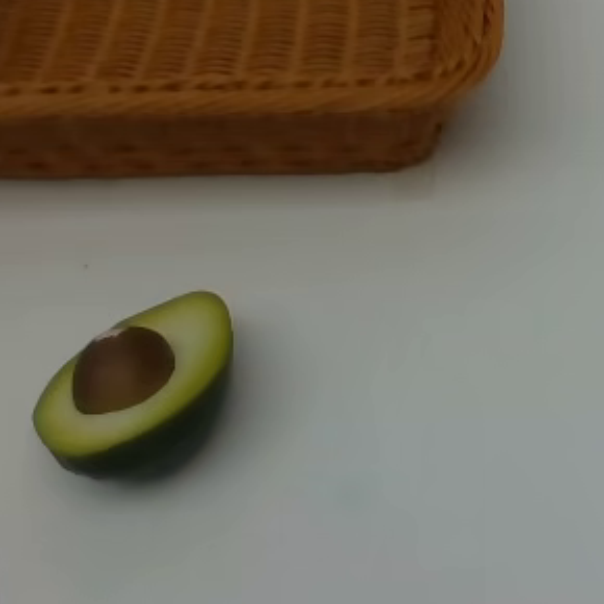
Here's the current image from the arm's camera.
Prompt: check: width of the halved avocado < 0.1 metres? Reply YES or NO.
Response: YES.

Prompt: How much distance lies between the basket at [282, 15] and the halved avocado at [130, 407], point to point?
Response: 0.276 metres.

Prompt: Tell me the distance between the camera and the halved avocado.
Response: 0.432 metres.

